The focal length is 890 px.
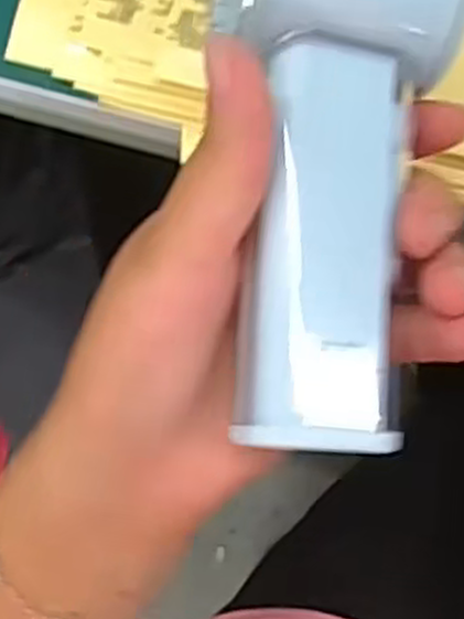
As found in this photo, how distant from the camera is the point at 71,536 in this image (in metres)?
0.235

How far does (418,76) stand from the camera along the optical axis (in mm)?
231

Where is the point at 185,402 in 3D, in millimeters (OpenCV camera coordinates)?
(-12, 24, 225)

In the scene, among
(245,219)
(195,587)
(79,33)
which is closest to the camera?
(245,219)

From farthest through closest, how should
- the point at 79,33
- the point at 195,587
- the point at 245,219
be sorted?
the point at 195,587
the point at 79,33
the point at 245,219

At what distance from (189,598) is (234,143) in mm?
443

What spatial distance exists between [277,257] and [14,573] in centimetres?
11.1

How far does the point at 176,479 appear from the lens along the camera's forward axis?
9.16 inches

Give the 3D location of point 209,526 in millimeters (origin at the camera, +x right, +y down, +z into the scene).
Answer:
(-14, 146, 590)

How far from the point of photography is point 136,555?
0.239m

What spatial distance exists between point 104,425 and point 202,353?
3.0cm

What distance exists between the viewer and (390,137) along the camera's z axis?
8.86 inches

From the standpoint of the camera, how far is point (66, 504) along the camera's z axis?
0.231 meters

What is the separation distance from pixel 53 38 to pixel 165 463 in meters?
0.176

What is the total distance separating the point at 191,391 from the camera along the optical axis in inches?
8.87

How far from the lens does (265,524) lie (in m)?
0.585

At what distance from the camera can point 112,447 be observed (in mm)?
224

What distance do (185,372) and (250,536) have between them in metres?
0.387

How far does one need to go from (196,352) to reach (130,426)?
2.5 centimetres

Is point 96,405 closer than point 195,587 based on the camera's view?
Yes

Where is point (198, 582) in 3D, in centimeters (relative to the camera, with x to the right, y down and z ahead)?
(-2.2, 18.1, 58.3)
